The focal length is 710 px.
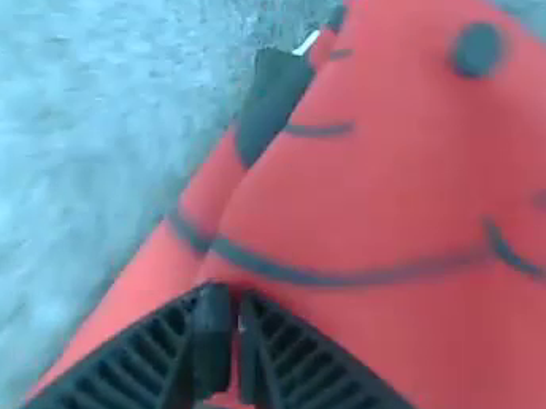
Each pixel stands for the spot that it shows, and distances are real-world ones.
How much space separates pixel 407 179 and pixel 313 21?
1.86 inches

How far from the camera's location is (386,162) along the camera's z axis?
16.1 centimetres

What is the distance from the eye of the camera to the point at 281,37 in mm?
176

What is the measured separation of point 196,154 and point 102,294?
0.138ft

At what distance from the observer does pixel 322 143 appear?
0.16m

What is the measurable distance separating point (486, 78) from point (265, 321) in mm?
79

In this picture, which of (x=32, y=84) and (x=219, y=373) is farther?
(x=32, y=84)

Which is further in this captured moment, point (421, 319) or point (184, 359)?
point (421, 319)

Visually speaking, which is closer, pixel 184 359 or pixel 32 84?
pixel 184 359

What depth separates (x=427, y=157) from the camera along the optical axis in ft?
0.53

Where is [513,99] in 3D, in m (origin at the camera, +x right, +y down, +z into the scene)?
(0.055, -0.024, 0.161)

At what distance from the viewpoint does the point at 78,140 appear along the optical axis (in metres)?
0.18

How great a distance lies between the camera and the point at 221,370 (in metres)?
0.12

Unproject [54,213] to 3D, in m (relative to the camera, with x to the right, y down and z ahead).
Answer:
(-0.054, 0.002, 0.178)

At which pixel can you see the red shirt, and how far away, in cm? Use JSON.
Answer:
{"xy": [473, 286], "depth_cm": 16.2}

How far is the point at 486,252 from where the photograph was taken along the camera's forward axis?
0.16 metres

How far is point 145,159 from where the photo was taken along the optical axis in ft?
0.58

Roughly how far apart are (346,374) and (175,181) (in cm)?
8.7
